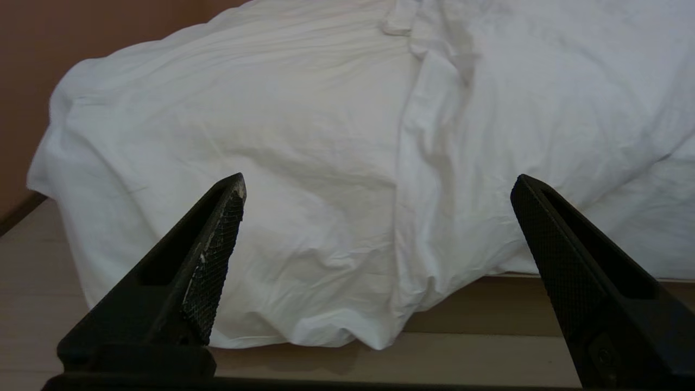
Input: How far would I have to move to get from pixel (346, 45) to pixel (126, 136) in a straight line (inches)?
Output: Around 15.1 in.
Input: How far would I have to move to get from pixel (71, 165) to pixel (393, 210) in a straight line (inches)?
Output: Around 16.8 in.
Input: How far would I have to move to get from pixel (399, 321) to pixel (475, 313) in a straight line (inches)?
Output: Around 14.9 in.
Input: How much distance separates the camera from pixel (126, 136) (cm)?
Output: I'd estimate 47.2 cm.
